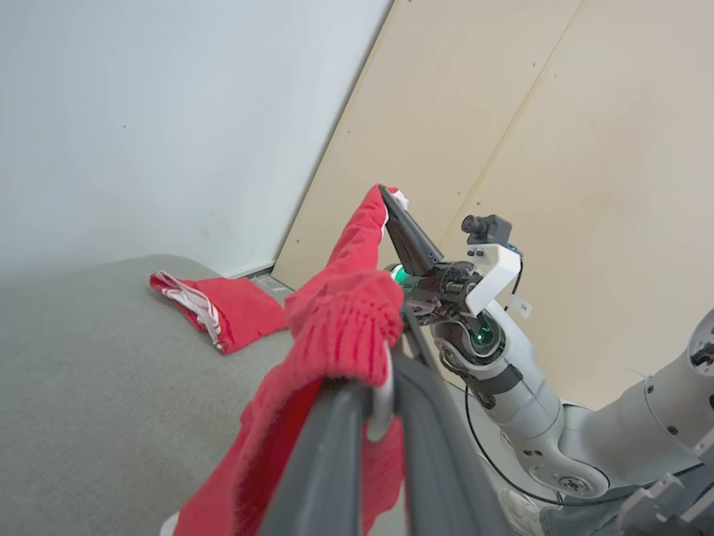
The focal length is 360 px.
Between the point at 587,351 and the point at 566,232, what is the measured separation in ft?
1.510

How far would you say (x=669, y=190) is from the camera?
119.4 centimetres

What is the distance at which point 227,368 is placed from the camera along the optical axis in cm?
52.6

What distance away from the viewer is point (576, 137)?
1257mm

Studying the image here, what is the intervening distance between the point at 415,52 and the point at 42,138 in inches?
47.71

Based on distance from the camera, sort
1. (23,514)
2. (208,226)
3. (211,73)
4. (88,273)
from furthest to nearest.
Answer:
(208,226), (211,73), (88,273), (23,514)

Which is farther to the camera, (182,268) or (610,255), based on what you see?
(610,255)

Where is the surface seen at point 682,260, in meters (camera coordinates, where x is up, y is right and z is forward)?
(0.030, 1.150, 1.211)

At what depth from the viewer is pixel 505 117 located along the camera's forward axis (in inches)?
51.04

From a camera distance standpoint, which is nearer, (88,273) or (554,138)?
(88,273)

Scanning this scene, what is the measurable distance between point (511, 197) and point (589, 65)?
1.610 feet

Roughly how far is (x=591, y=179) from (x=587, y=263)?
0.301m

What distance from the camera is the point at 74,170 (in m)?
0.664

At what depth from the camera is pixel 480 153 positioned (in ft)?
4.491

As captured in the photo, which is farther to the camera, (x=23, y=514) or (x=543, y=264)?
(x=543, y=264)

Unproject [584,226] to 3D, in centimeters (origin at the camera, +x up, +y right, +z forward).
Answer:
(15.2, 83.0, 129.5)

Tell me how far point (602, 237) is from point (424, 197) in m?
0.672

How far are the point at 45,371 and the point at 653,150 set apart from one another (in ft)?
5.428

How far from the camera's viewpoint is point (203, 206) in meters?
1.045

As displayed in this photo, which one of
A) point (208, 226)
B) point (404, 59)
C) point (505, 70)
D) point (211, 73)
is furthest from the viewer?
point (404, 59)

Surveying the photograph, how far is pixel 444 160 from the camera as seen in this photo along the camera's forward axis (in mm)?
1421

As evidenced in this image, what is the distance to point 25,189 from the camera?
600mm

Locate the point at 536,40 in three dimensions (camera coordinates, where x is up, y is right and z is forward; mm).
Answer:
(765, 602, 1205)
